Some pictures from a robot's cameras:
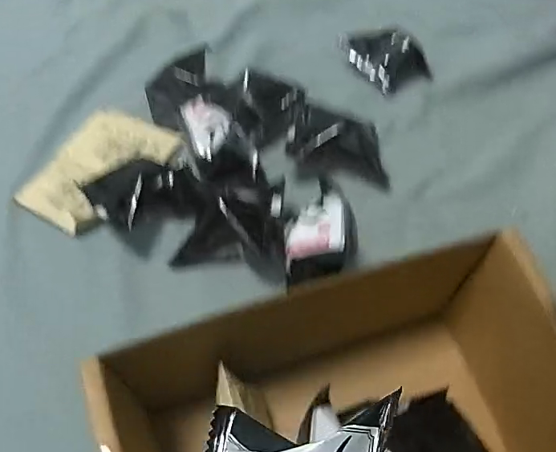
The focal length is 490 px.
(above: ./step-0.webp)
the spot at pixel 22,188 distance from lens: 30.7 centimeters
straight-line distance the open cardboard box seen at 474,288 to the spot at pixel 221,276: 13.0 centimeters
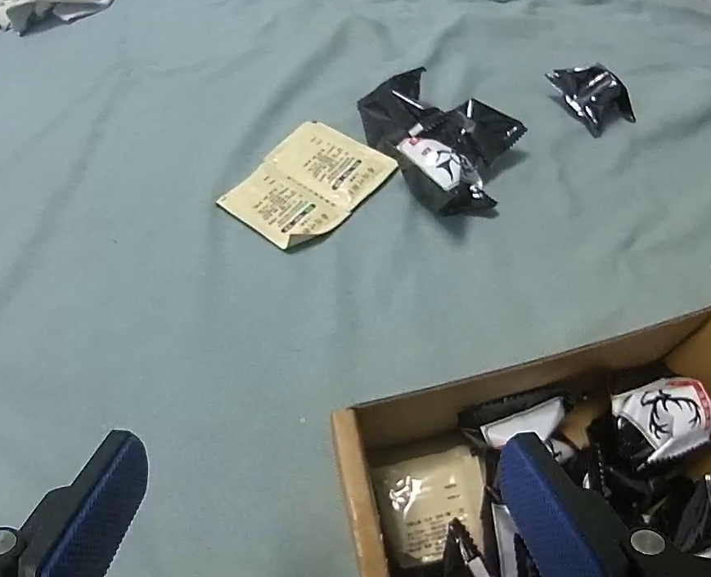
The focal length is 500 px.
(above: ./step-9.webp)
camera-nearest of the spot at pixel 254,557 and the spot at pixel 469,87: the spot at pixel 254,557
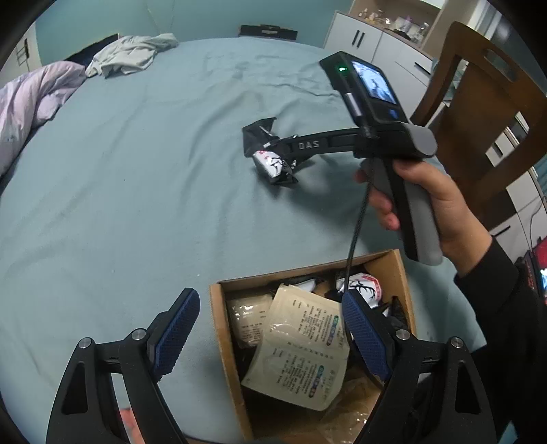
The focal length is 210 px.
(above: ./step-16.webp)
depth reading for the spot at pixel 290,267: 21.7 centimeters
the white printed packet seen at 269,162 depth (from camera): 24.1 centimeters
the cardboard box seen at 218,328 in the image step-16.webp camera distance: 13.1 centimeters
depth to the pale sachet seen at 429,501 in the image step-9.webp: 20.7 centimeters
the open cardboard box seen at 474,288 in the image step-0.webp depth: 21.6 centimeters
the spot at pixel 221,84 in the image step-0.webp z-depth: 31.8 centimeters
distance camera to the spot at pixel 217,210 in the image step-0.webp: 25.0 centimeters
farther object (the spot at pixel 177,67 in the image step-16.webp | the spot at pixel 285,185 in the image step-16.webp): the spot at pixel 177,67 in the image step-16.webp
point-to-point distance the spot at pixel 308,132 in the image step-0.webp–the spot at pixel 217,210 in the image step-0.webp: 7.9 centimeters
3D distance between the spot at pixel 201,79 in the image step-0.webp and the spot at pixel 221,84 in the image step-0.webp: 1.8 centimeters
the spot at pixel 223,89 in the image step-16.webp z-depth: 34.4 centimeters
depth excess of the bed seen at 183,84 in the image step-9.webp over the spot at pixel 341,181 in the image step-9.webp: 7.8 centimeters
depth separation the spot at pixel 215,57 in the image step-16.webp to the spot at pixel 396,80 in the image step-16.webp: 45.9 centimeters
